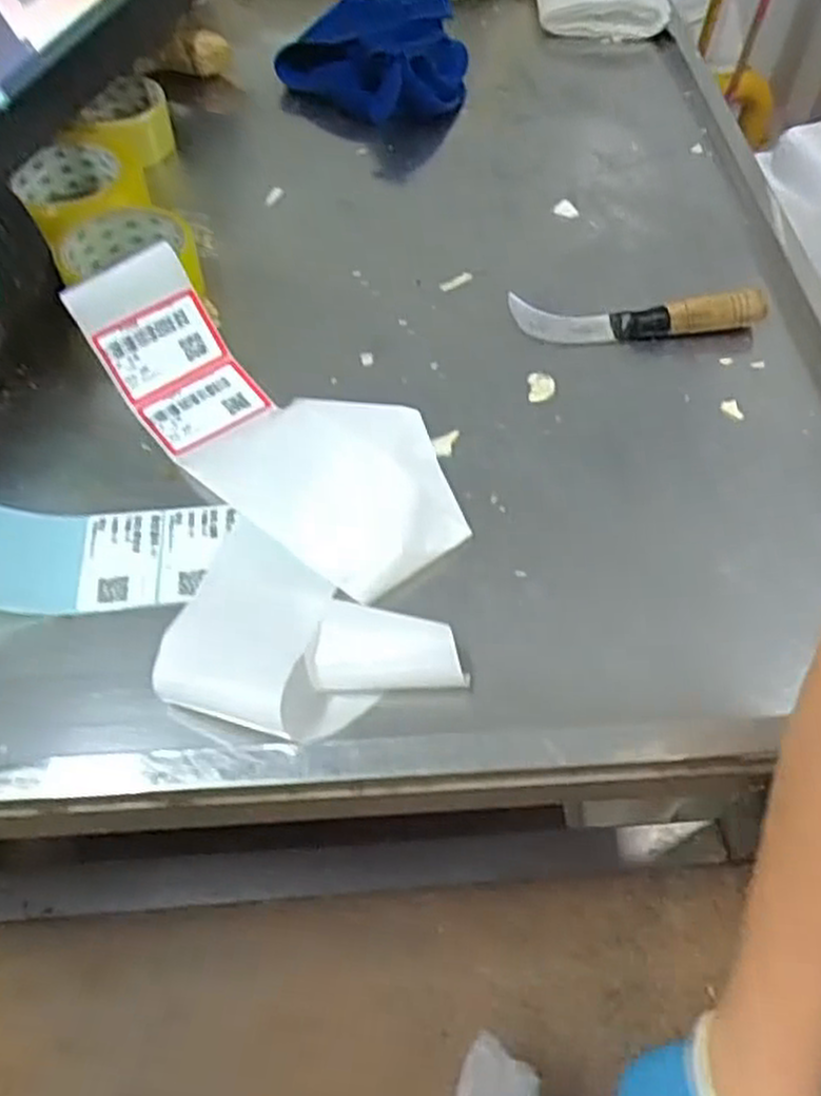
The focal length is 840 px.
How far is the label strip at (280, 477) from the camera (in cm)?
47.9
